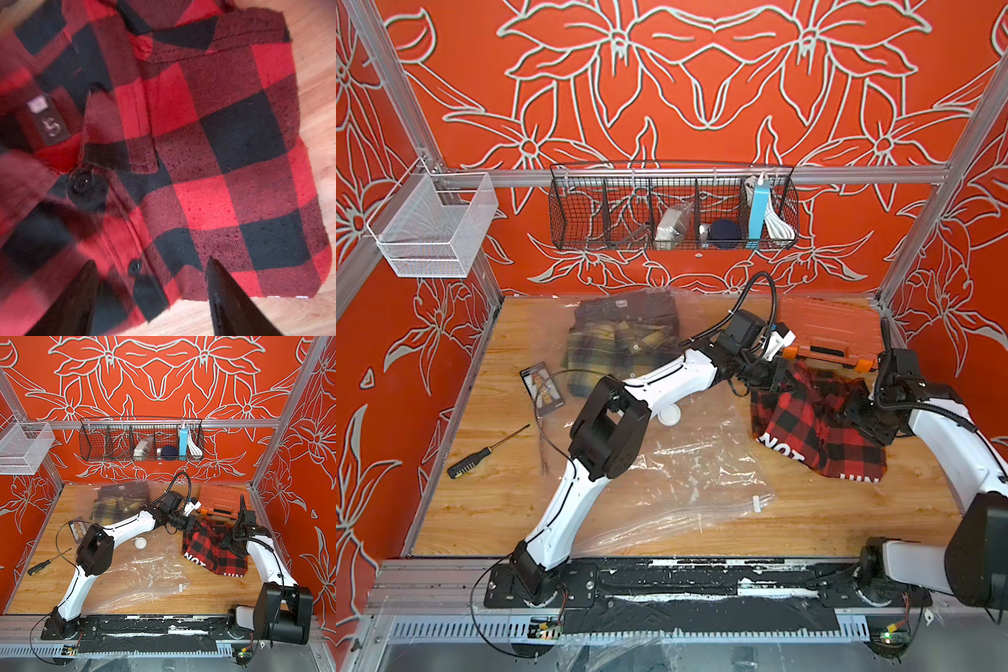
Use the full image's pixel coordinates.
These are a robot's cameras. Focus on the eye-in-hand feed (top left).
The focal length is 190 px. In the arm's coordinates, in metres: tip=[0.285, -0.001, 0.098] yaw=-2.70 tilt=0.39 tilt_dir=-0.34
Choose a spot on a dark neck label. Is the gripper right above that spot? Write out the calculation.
Dark neck label: at (48, 122)
Spot straight below the gripper: (176, 214)
Gap right in the image ~ -0.120 m
Gap up in the image ~ 0.070 m
Image right, in the arm's axes = (cos(yaw), sin(yaw)) = (cos(-2.70), sin(-2.70)) = (-0.904, -0.427)
Image up, in the arm's axes = (-sin(yaw), cos(yaw)) = (0.427, -0.904)
Move = gap right * image right + gap up * image up = -0.120 * (-0.904, -0.427) + 0.070 * (0.427, -0.904) = (0.138, -0.012) m
Target = tip + move = (0.285, -0.001) + (0.138, -0.012) = (0.423, -0.013) m
Distance to move = sqrt(0.138**2 + (-0.012)**2) = 0.139 m
Lined up (within 0.02 m)? 0.139 >= 0.02, so no
